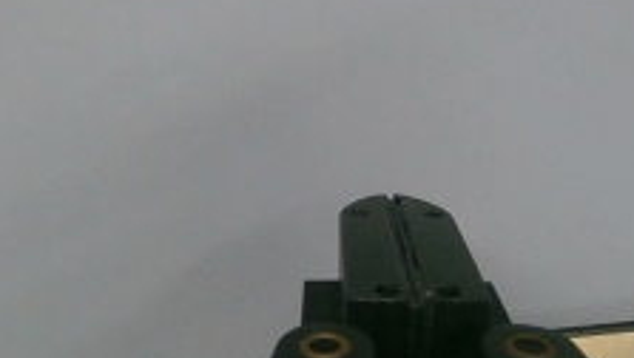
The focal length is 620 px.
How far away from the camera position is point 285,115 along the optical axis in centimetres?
15.6

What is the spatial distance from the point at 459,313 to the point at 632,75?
0.362 feet

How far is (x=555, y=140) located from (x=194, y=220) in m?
0.086

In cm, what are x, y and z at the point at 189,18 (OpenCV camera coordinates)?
(-3.6, -4.6, 17.9)

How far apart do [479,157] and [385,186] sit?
0.075ft

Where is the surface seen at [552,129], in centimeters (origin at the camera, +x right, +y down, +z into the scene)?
(5.6, -1.2, 14.6)

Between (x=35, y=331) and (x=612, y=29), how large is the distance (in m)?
0.157

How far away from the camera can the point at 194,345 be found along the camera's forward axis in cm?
12.6

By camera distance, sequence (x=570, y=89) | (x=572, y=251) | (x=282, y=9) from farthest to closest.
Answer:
(x=282, y=9), (x=570, y=89), (x=572, y=251)

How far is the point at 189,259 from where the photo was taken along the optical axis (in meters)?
0.136

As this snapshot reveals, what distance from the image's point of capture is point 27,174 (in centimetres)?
15.4

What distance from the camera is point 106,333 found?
0.129 metres

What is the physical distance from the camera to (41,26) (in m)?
0.184

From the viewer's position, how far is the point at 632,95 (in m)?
0.149

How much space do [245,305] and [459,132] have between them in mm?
65

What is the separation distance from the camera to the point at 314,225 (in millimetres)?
138

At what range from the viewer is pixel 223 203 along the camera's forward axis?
0.144 metres

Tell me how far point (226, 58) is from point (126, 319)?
75mm

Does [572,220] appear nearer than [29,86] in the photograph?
Yes

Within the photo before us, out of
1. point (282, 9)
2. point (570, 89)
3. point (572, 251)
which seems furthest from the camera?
point (282, 9)

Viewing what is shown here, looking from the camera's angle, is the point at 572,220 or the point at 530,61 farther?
the point at 530,61

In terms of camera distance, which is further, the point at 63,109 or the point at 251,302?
the point at 63,109

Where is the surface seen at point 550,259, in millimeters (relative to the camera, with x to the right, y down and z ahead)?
(49, 17, 128)
